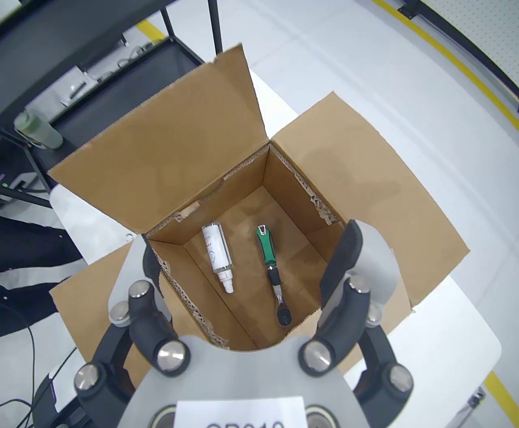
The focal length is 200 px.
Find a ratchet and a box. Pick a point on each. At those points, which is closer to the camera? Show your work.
Ratchet: at (273, 272), depth ~ 37.8 cm
Box: at (194, 133), depth ~ 22.5 cm
Depths: 22.5 < 37.8
Answer: box
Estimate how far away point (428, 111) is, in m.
1.285
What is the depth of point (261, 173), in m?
0.376
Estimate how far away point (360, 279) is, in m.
0.074
